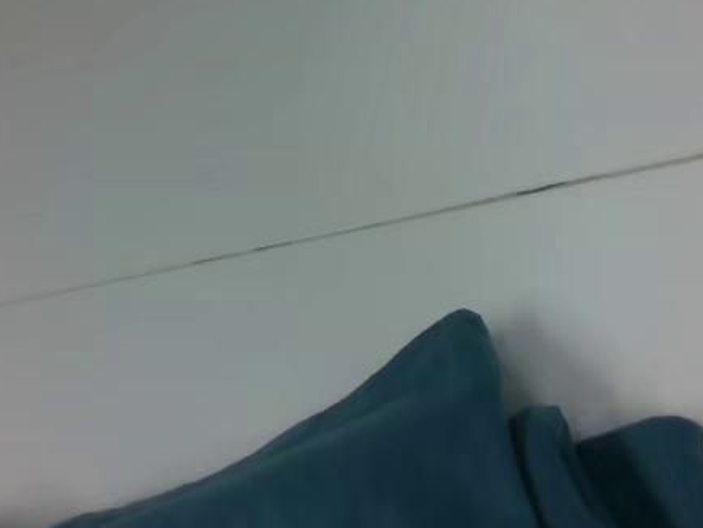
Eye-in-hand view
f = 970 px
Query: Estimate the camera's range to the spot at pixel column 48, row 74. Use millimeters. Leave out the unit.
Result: 573
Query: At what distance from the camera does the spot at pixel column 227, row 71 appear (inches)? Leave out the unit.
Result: 18.9
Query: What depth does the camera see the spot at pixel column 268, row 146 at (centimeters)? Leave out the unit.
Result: 42.8
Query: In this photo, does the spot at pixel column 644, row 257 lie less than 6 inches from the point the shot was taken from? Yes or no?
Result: No.
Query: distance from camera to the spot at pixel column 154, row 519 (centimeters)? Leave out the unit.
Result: 28.0
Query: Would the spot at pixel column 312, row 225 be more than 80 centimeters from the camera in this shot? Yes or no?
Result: No.
